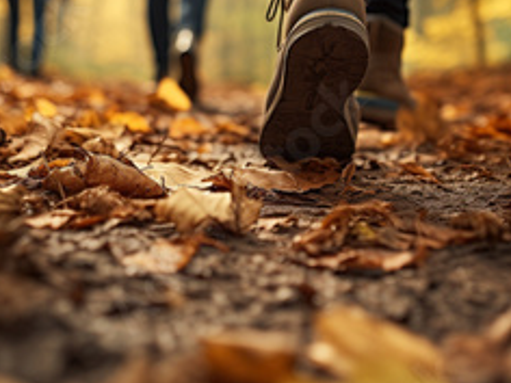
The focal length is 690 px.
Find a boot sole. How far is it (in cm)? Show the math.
Position in the image: (317, 89)
Edge pixels: (293, 161), (338, 11)
Size in pixels = sqrt((338 - 293)**2 + (161 - 11)**2) = 157 px
True size ~ 16.2 cm
Distance from the camera = focal length * true size / size in pixels = 690 * 16.2 / 157 = 71.2 cm
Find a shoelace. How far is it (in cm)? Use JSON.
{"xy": [276, 11], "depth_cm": 84.1}
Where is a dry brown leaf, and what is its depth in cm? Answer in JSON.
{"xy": [375, 379], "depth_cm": 35.3}
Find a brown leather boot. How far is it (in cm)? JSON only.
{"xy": [317, 37], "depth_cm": 67.9}
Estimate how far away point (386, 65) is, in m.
0.996
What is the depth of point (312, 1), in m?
0.700
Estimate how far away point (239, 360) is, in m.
0.357
